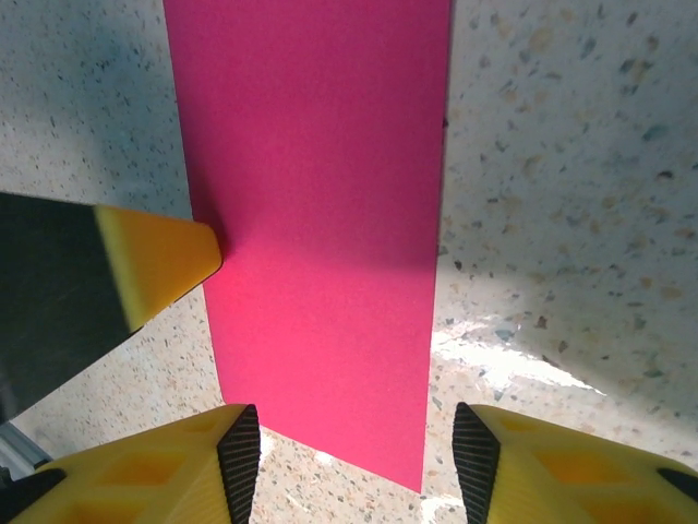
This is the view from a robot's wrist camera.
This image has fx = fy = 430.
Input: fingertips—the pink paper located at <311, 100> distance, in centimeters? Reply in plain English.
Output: The distance separating the pink paper located at <311, 100> from the fingertips is 8.7 centimeters.
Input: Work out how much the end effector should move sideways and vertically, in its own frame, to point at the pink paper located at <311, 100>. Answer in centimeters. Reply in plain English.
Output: In the tool frame, pointing the fingers straight at the pink paper located at <311, 100> calls for a shift of 1.3 centimeters left and 6.1 centimeters up.
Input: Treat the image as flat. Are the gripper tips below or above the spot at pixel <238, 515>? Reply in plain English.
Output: In the image, the gripper tips are above the spot at pixel <238, 515>.
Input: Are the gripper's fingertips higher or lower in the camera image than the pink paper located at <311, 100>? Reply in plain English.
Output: The gripper's fingertips are lower in the camera image.
